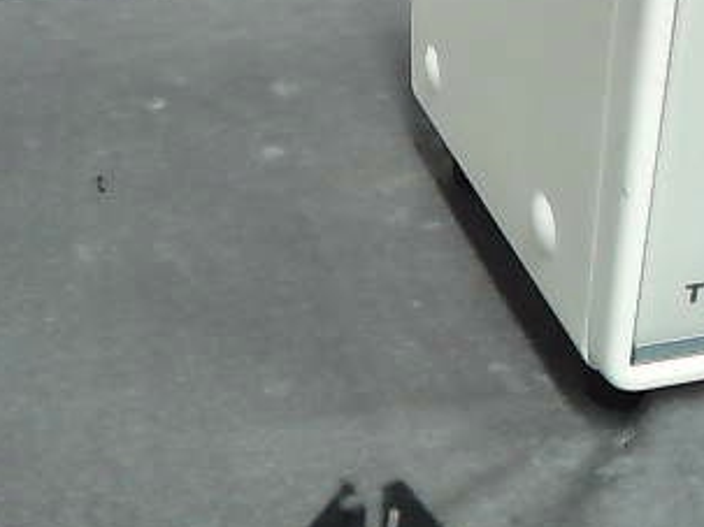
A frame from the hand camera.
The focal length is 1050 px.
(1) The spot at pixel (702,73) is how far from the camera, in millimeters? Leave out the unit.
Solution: 236
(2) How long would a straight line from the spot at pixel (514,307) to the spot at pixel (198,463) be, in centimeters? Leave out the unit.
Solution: 12.4
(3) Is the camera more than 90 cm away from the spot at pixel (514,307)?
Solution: no
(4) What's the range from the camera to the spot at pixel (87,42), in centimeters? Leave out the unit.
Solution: 60.4
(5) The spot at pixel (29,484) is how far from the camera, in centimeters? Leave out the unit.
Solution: 30.1
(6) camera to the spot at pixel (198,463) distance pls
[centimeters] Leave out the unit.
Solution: 30.6
